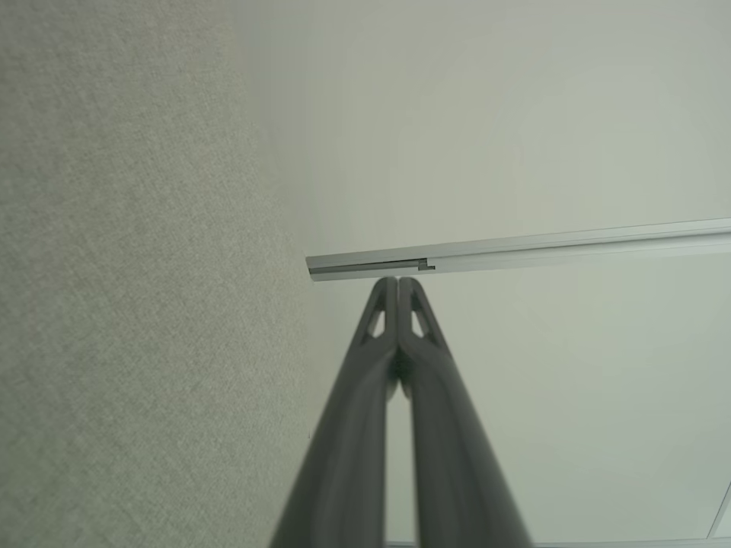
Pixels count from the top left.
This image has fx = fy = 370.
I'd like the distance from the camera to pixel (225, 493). About 249 millimetres.
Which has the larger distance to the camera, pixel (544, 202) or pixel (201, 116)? Pixel (544, 202).
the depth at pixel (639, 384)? About 820 millimetres.
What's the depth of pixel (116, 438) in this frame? About 181 millimetres.
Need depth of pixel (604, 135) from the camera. About 583 millimetres.
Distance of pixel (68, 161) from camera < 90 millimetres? No.
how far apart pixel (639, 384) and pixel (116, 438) About 1014 millimetres.
